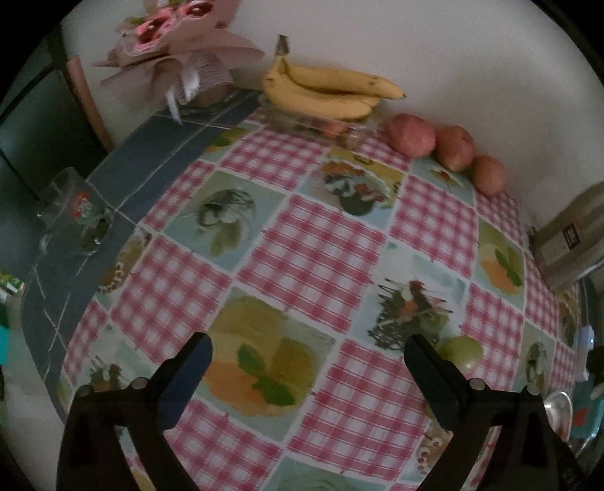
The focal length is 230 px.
Q: Looking at this photo, is the point at (352,400) or the point at (145,179) farther from where the picture was taken? Tell me briefly.
A: The point at (145,179) is further away.
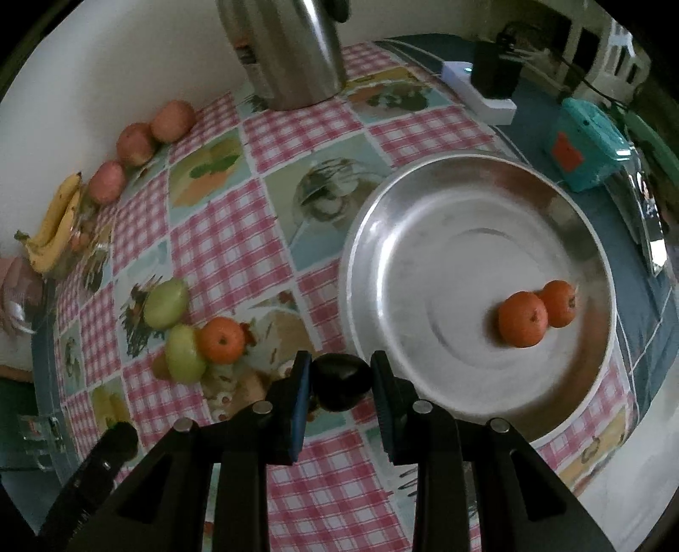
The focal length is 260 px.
Q: Looking at this photo, is the point at (515,400) or the point at (226,144) farther from where the picture was taken? Tell me briefly.
A: The point at (226,144) is further away.
